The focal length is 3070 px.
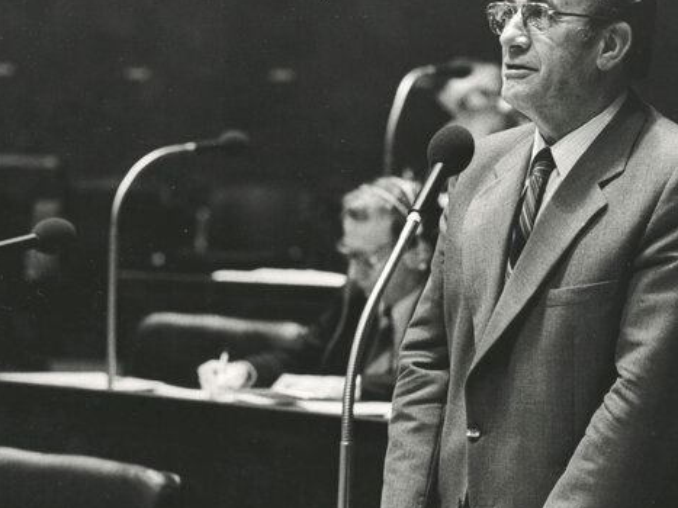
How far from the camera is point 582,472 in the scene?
3.48 m

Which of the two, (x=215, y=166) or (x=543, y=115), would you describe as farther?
(x=215, y=166)

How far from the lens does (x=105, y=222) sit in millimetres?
17388

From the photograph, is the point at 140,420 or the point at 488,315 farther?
the point at 140,420

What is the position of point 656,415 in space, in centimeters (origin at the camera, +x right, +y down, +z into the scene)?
(36, 18, 346)

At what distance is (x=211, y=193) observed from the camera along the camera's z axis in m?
18.4

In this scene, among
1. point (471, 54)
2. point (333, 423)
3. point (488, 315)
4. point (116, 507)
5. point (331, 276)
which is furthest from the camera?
point (471, 54)

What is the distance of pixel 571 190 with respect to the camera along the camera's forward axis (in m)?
3.73

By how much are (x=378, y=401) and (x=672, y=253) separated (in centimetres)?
449

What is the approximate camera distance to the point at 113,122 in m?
18.3

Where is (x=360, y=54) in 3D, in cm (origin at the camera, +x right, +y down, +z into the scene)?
(12, -113, 1736)

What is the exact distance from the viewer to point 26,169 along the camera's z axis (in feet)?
55.3

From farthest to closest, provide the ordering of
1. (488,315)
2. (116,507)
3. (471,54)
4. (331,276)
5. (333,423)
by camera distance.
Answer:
(471,54), (331,276), (333,423), (116,507), (488,315)

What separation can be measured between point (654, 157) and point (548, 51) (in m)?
0.20

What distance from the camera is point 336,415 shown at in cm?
671

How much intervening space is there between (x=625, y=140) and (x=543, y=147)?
198 millimetres

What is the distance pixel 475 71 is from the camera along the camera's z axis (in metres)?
12.1

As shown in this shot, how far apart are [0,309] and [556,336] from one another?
278 inches

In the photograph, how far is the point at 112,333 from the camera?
27.9 feet

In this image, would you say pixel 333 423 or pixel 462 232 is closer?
pixel 462 232

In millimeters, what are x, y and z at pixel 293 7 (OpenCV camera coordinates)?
(-254, -1389, 17366)

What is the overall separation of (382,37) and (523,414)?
13.5 meters

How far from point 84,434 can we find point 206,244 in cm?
1067
